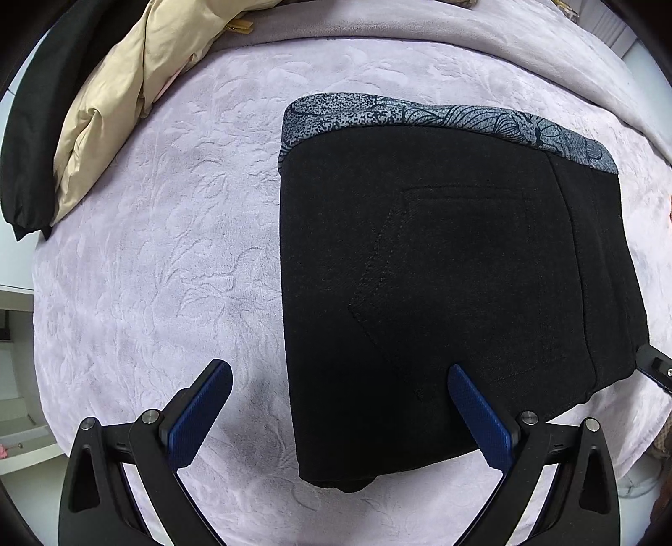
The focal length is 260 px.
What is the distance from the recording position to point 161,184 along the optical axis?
19.8 centimetres

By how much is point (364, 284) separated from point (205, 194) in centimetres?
16.5

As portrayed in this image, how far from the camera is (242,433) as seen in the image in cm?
17.4

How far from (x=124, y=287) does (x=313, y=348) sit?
0.693 feet

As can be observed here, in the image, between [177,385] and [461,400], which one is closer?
[461,400]

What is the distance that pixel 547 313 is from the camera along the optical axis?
0.397ft

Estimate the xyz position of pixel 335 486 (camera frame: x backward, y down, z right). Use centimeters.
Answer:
(-12.5, 12.5, 0.0)

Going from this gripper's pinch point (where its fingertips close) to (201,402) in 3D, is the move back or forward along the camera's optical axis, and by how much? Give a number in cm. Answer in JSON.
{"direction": "back", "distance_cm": 4.7}

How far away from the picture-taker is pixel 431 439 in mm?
115

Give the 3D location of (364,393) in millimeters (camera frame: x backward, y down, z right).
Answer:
(-119, 54, 14)

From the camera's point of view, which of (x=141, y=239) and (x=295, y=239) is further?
(x=141, y=239)

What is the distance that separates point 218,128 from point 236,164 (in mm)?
52

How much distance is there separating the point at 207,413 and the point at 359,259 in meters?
0.097

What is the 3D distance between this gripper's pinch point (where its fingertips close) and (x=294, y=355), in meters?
0.021

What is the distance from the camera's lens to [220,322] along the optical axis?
0.184 metres

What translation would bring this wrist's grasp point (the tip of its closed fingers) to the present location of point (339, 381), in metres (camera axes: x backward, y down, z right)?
(0.011, 0.012, 0.002)

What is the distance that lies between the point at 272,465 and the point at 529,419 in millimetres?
190

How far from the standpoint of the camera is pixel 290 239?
130mm

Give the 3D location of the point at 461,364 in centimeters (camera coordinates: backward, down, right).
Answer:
(-11.4, 4.0, 6.3)

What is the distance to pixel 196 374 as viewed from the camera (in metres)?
0.182

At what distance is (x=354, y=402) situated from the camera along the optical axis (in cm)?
11.8

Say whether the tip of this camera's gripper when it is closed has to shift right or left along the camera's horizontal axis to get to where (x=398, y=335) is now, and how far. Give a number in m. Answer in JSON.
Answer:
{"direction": "right", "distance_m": 0.030}

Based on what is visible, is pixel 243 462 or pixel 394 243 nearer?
pixel 394 243

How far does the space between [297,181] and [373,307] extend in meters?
0.076

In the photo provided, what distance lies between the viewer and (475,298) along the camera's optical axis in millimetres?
121
